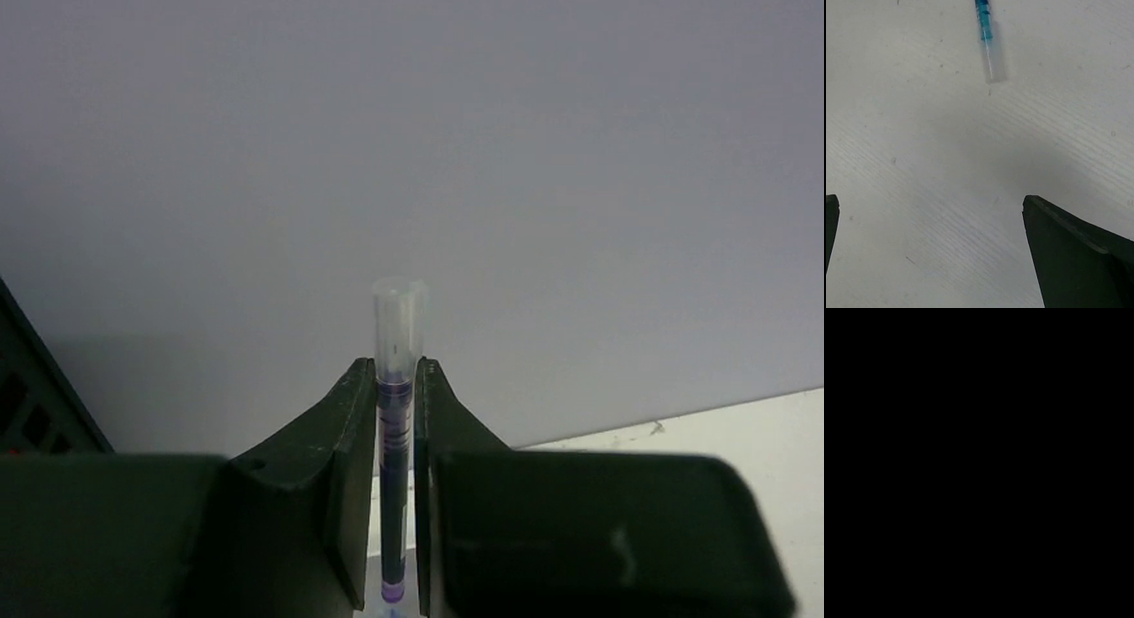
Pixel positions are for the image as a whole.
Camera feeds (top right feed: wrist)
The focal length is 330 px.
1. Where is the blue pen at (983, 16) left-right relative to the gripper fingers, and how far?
4.0 centimeters to the right.
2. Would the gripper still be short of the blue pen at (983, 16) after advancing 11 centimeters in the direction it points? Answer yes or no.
Yes.
